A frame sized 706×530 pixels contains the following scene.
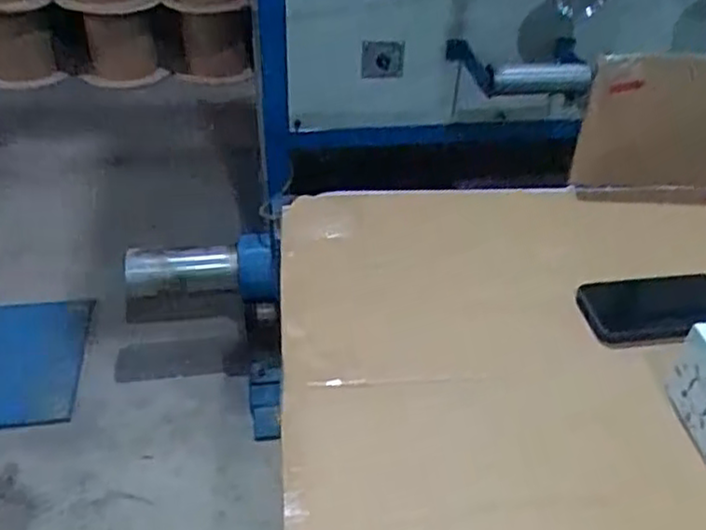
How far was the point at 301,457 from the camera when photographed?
1.955 ft

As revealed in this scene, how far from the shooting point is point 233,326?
1714 mm

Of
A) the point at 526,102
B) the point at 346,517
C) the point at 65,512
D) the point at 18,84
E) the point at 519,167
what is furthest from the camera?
the point at 18,84

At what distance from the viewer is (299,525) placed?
0.544m

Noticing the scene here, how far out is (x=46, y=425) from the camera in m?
1.531

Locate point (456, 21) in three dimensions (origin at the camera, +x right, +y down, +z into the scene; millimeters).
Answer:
(237, -555, 1593)

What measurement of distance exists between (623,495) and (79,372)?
138.2cm

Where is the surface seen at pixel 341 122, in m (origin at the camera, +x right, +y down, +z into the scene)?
(-0.027, -0.345, 1.707)

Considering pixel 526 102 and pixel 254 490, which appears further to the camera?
pixel 526 102

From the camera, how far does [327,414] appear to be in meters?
0.636

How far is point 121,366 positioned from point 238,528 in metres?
0.556

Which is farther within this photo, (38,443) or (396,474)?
(38,443)

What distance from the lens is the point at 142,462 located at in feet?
4.822

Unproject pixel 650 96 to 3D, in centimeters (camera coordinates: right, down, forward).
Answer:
(38.9, -22.0, 90.1)

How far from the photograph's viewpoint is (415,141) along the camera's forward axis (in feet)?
5.535

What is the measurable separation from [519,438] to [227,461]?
95.2cm

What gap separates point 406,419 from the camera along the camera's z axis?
2.110ft

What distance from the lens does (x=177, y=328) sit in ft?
5.762

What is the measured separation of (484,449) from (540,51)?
1253 mm

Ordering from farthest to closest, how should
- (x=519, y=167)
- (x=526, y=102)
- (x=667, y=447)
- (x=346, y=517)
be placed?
(x=519, y=167)
(x=526, y=102)
(x=667, y=447)
(x=346, y=517)

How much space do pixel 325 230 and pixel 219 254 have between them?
748 millimetres

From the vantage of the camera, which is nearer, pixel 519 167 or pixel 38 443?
pixel 38 443

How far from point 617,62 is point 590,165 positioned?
177 millimetres
